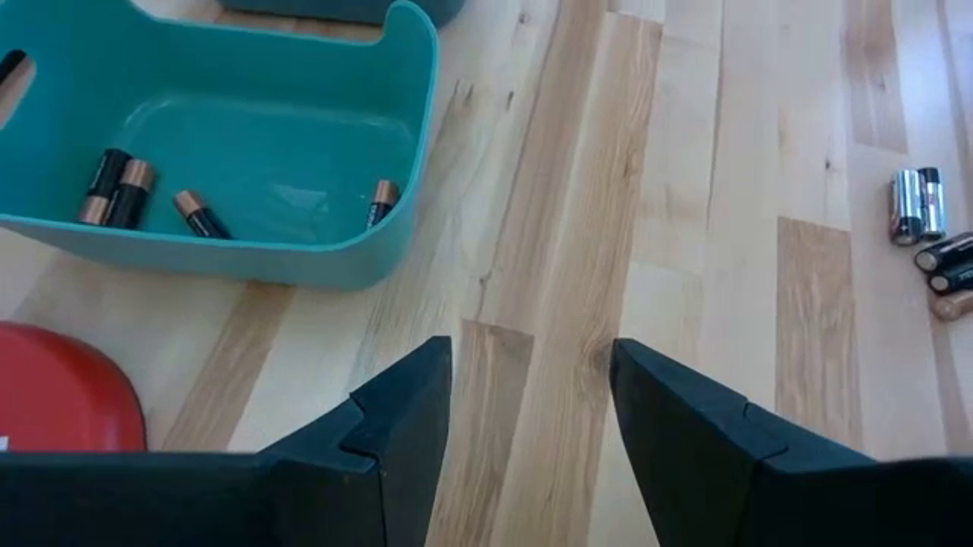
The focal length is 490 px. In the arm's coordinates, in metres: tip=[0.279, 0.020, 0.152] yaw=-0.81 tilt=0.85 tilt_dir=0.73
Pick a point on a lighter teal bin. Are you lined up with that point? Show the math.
Lighter teal bin: pixel (271, 119)
Where the gripper would land if lowered vertically: (502, 463)
Gap right in the image: about -0.142 m
Gap up in the image: about 0.196 m
Image right, in the arm's axes = (cos(yaw), sin(yaw)) = (cos(-0.81), sin(-0.81)) = (0.689, -0.724)
Image up, in the arm's axes = (-sin(yaw), cos(yaw)) = (0.724, 0.689)
Move = gap right * image right + gap up * image up = -0.142 * (0.689, -0.724) + 0.196 * (0.724, 0.689) = (0.044, 0.238) m
New position = tip + move = (0.279, 0.020) + (0.044, 0.238) = (0.323, 0.258) m
Length of the move = sqrt(0.044^2 + 0.238^2) = 0.242 m
Lined up (within 0.02 m)? 0.242 >= 0.02, so no
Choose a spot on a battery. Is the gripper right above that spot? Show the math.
Battery: pixel (906, 225)
Where the gripper would land if lowered vertically: (502, 463)
Gap right in the image: about 0.244 m
Gap up in the image: about 0.133 m
Image right, in the arm's axes = (cos(yaw), sin(yaw)) = (cos(-0.81), sin(-0.81)) = (0.689, -0.724)
Image up, in the arm's axes = (-sin(yaw), cos(yaw)) = (0.724, 0.689)
Move = gap right * image right + gap up * image up = 0.244 * (0.689, -0.724) + 0.133 * (0.724, 0.689) = (0.264, -0.085) m
New position = tip + move = (0.279, 0.020) + (0.264, -0.085) = (0.543, -0.065) m
Length of the move = sqrt(0.264^2 + (-0.085)^2) = 0.277 m
Lined up (within 0.02 m)? 0.277 >= 0.02, so no
